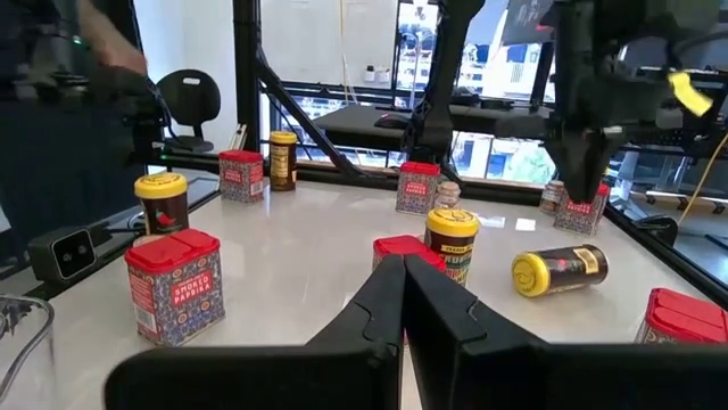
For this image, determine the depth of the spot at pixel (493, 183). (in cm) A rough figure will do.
80 cm
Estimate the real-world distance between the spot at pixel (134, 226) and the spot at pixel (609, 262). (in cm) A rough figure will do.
67 cm
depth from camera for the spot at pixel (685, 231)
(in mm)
3075 mm
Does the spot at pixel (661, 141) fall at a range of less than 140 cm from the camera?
no
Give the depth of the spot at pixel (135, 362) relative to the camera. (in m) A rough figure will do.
0.04 m
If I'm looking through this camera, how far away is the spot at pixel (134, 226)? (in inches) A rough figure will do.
20 in
